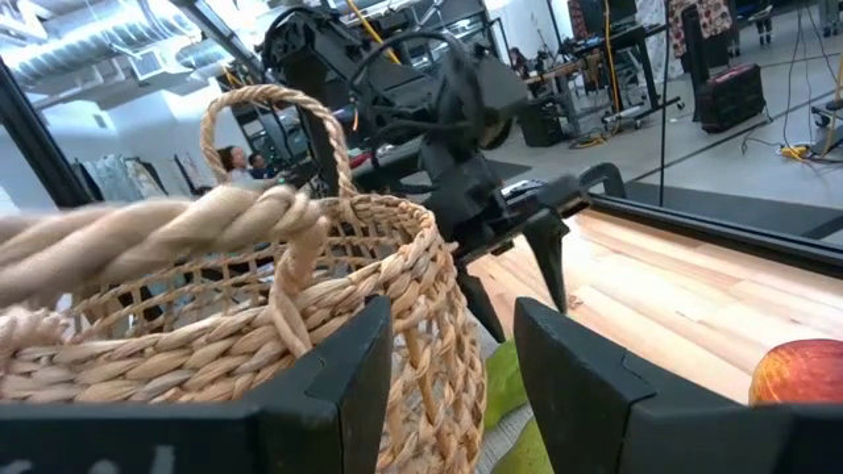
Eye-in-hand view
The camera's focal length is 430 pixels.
Centering the claw on the red-and-yellow fruit @ [797, 377] means moving it 0.171 m right and 0.078 m down.
To be level with the red-and-yellow fruit @ [797, 377], the gripper must still advance 0.072 m.
